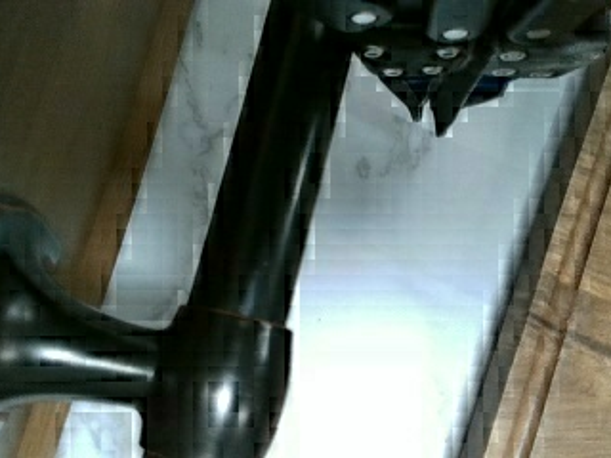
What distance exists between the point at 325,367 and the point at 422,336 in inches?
1.41

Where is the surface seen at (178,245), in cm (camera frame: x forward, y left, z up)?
(20.2, 4.3, -0.6)

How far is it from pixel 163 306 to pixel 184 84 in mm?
79

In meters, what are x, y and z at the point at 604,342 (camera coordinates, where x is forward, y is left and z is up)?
(0.196, -0.100, -0.038)

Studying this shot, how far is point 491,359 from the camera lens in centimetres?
20.7

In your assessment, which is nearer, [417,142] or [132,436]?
[132,436]

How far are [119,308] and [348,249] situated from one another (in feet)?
0.263

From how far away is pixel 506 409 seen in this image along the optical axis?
188mm

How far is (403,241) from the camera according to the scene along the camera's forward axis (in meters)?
0.212

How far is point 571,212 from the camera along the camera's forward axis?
0.202 metres

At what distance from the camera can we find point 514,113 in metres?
0.226

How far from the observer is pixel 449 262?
0.696 ft

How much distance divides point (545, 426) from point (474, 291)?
0.049m

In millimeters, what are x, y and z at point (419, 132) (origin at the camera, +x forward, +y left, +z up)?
(220, -43, 36)

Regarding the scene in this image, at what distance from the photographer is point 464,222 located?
0.215 m

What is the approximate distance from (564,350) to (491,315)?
0.026m

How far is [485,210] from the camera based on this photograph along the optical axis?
0.712 feet

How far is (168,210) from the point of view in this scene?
0.203 metres

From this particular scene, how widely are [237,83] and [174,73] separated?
0.023 m
